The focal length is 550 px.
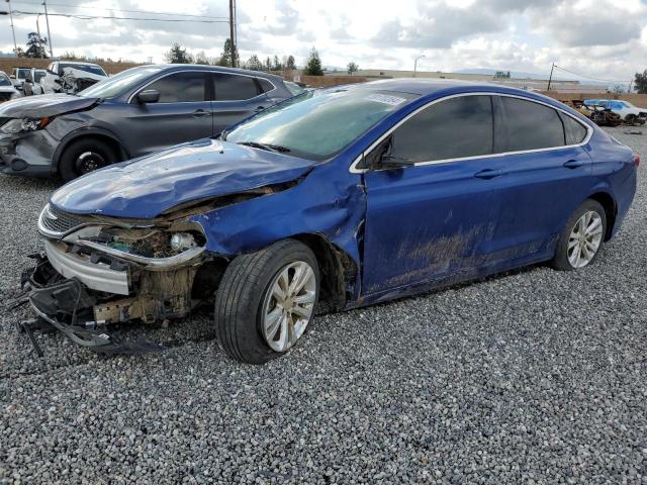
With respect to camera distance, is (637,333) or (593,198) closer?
(637,333)

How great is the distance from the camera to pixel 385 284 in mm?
3645

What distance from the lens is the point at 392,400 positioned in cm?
291

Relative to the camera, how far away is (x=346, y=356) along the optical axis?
3.32 meters

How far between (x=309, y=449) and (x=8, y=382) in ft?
5.34

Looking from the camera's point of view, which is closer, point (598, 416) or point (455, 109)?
point (598, 416)

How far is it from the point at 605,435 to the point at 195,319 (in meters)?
2.47

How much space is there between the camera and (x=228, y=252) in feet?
9.62

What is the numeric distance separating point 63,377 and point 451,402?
2.06 meters

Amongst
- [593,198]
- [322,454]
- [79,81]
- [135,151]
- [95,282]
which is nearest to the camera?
[322,454]

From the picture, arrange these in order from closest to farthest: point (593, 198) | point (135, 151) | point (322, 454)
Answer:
point (322, 454)
point (593, 198)
point (135, 151)

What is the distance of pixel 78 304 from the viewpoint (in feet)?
9.69

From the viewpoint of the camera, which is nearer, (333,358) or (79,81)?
(333,358)

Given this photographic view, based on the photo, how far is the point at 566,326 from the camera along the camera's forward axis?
3.93 meters

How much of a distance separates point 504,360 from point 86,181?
282 centimetres

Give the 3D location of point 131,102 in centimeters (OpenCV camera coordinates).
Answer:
(-249, -182, 719)

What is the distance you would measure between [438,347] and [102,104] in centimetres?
556

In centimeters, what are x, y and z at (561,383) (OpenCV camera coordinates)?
(137, 81, 318)

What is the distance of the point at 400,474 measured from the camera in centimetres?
239

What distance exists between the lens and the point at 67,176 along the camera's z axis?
6980 mm

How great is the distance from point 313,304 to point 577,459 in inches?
63.3

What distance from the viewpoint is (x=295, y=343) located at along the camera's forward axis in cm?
336

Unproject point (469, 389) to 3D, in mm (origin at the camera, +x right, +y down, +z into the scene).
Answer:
(809, 815, 3059)
